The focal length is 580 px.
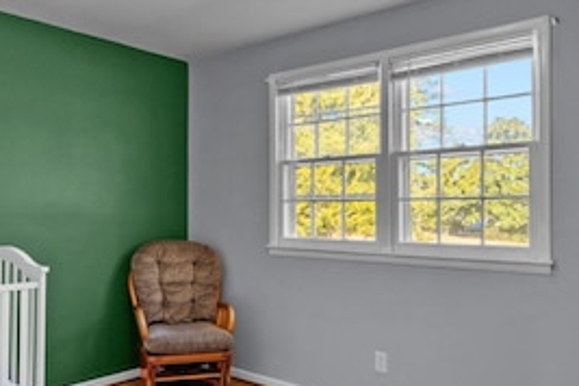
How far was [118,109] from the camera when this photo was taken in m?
4.03

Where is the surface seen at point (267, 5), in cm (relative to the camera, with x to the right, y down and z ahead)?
(-14, -107, 338)

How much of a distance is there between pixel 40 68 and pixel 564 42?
2932mm

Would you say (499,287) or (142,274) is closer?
(499,287)

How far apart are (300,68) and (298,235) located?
110 centimetres

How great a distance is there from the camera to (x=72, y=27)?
3.70 meters

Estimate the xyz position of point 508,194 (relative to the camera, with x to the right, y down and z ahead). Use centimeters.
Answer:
(110, 1, 305)

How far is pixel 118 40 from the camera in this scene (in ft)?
13.1

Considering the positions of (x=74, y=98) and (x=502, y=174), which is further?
(x=74, y=98)

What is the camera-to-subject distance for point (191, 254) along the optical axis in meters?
4.18

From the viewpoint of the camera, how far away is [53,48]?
364 centimetres

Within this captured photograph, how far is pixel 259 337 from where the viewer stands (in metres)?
4.03

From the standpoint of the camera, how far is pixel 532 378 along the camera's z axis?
291 centimetres

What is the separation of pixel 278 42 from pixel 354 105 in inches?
29.6

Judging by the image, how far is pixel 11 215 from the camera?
11.2ft

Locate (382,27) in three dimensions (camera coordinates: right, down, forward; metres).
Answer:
(0.53, -0.97, 3.52)

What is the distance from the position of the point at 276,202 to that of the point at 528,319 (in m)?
1.73

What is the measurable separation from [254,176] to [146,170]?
809 millimetres

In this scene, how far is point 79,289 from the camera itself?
148 inches

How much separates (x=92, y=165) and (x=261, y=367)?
181cm
